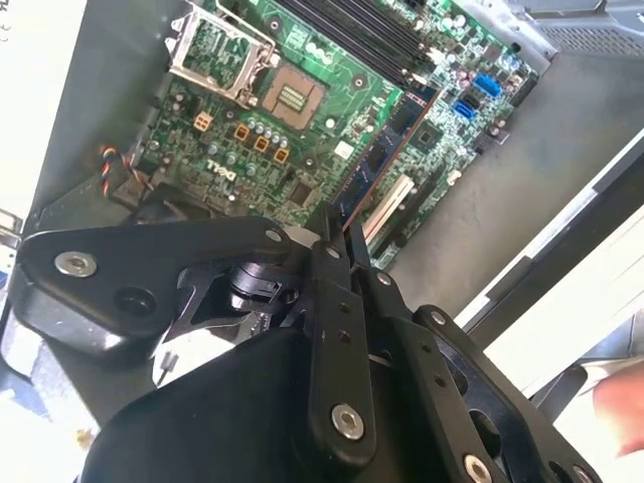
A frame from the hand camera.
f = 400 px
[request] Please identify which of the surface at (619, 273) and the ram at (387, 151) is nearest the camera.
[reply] the ram at (387, 151)
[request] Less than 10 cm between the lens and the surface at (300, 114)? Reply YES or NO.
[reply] NO
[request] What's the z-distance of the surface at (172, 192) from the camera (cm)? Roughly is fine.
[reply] 29 cm
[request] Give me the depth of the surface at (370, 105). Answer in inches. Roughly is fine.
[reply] 13 in
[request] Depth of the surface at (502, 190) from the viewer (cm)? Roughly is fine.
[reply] 29 cm
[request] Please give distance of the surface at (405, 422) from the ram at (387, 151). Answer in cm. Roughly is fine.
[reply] 9 cm
